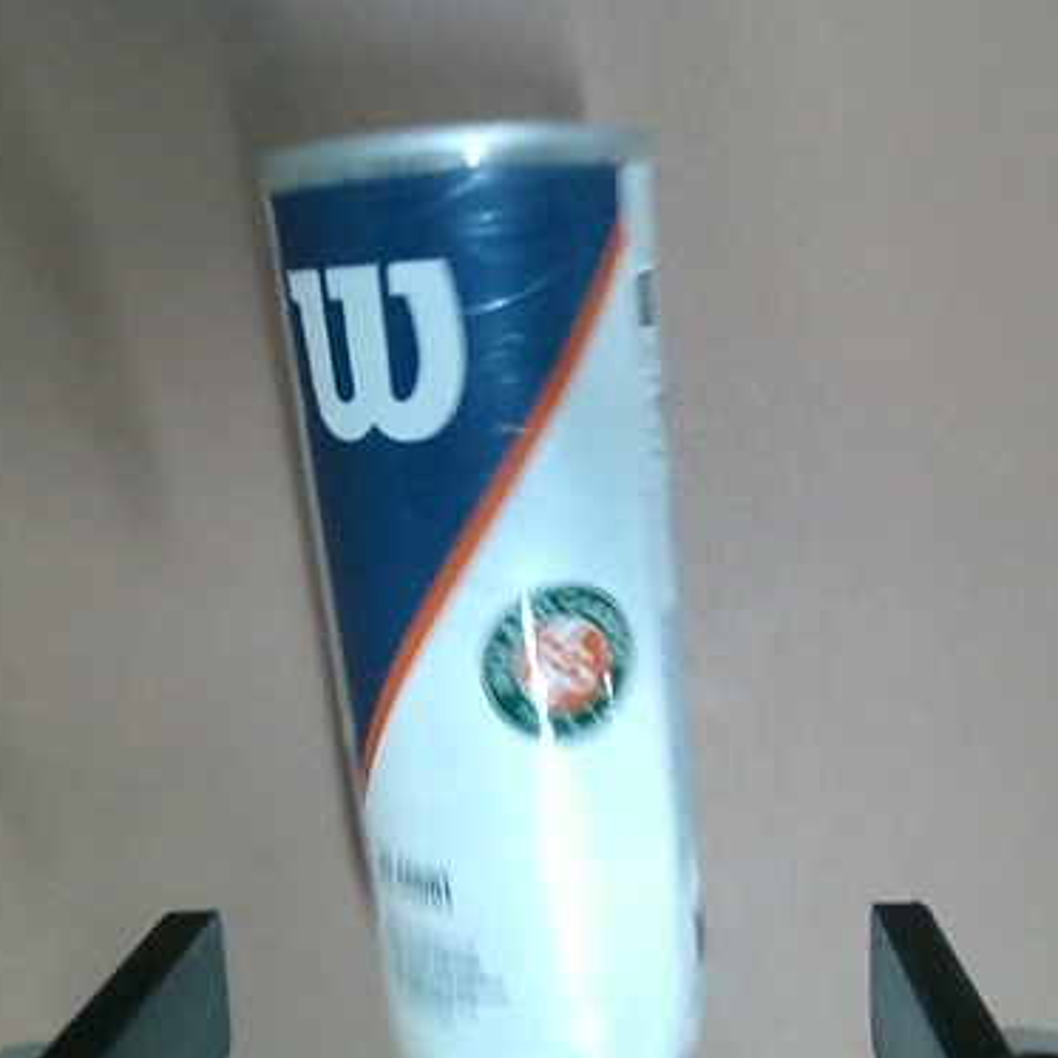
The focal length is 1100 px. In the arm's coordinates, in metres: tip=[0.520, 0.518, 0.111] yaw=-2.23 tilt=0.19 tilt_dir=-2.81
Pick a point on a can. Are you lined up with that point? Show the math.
Can: at (466, 265)
Spot straight below the gripper: (534, 840)
Offset right in the picture ≈ -0.007 m
Offset up in the picture ≈ 0.097 m
Picture right, in the arm's axes = (cos(yaw), sin(yaw)) = (cos(-2.23), sin(-2.23)) = (-0.612, -0.790)
Picture up, in the arm's axes = (-sin(yaw), cos(yaw)) = (0.790, -0.612)
Move = offset right * picture right + offset up * picture up = -0.007 * (-0.612, -0.790) + 0.097 * (0.790, -0.612) = (0.081, -0.054) m
New position = tip + move = (0.520, 0.518) + (0.081, -0.054) = (0.601, 0.464) m
Distance to move = sqrt(0.081^2 + (-0.054)^2) = 0.097 m
Lined up (within 0.02 m)? 0.097 >= 0.02, so no
